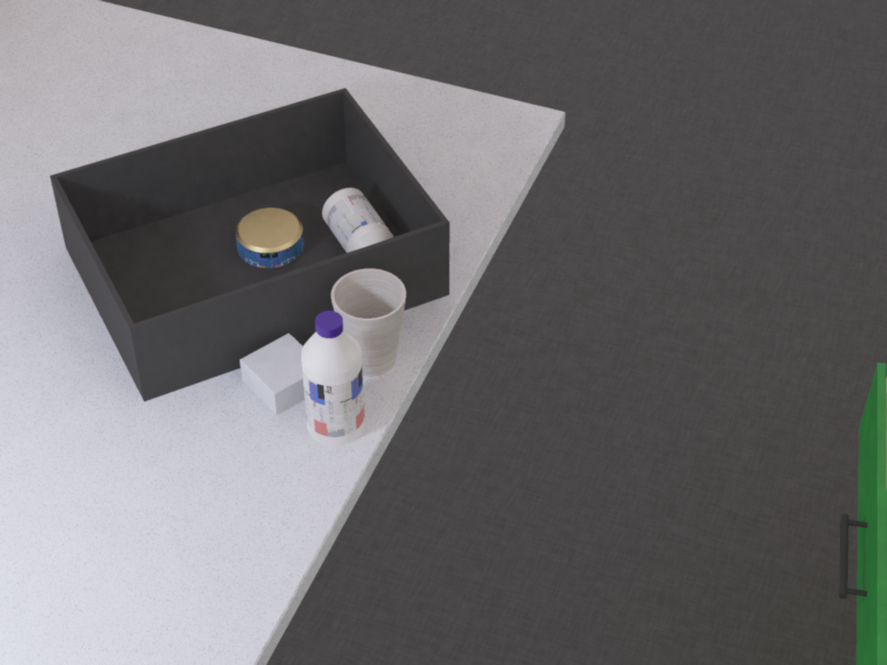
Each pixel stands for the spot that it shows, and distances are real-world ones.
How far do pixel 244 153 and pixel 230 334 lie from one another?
32.4cm

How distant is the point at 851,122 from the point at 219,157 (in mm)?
1759

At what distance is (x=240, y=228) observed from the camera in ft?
6.66

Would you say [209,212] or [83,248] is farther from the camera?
[209,212]

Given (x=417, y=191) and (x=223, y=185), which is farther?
(x=223, y=185)

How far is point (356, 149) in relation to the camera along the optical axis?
2.12 meters

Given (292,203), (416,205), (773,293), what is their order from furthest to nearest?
(773,293), (292,203), (416,205)

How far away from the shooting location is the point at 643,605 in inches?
99.00

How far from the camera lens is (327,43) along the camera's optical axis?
140.94 inches

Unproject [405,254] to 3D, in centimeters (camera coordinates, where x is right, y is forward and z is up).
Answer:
(-4.5, 191.4, 9.4)

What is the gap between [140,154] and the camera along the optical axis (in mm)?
2009

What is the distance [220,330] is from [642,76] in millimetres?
1868

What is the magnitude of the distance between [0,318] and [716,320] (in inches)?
56.93

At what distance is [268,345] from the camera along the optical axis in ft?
6.18

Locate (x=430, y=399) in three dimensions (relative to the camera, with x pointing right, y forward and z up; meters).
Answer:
(-0.024, 2.822, -0.118)

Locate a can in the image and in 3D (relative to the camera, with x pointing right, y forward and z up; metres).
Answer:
[269, 238], at (-0.218, 2.015, 0.118)

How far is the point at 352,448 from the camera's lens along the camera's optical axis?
5.976 ft

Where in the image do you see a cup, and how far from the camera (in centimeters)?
(372, 302), 190.3 centimeters

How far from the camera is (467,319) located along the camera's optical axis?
9.720 feet
